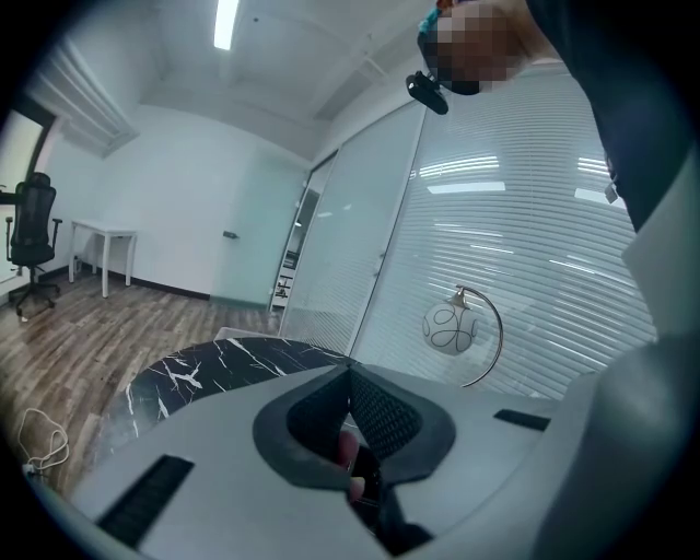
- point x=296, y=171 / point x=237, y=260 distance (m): 1.60
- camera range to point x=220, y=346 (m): 0.43
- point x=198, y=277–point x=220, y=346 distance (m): 2.22
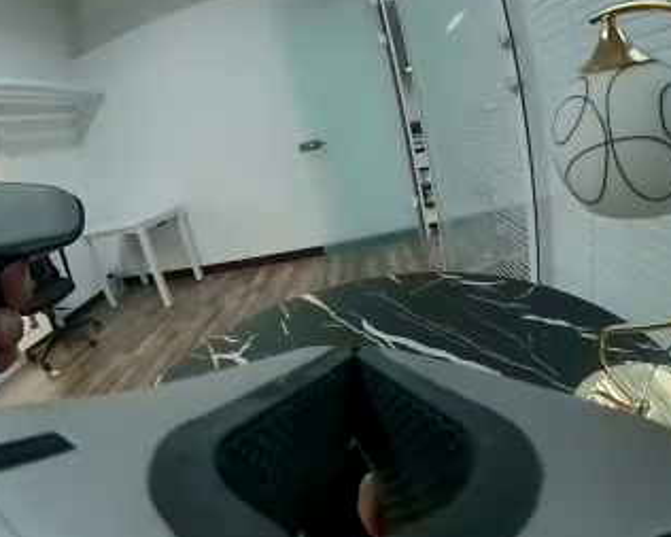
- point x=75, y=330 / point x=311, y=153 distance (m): 2.61
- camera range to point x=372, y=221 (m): 2.80
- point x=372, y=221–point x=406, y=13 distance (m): 1.80
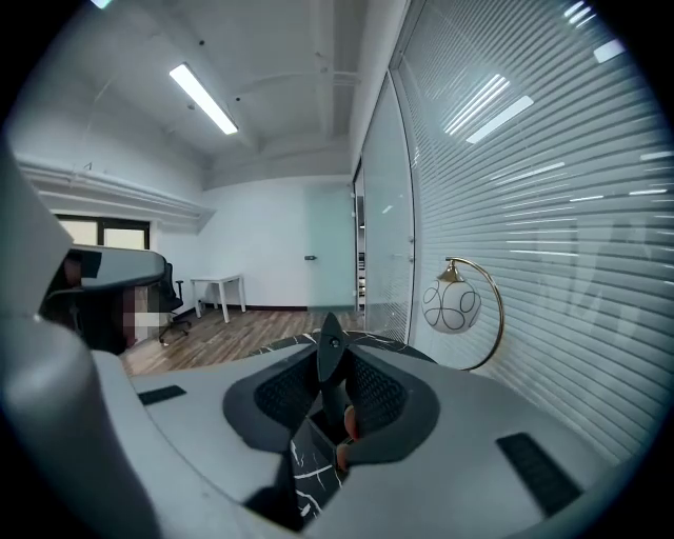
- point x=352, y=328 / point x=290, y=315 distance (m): 1.19
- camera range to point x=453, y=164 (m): 0.42
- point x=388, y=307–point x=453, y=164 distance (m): 0.99
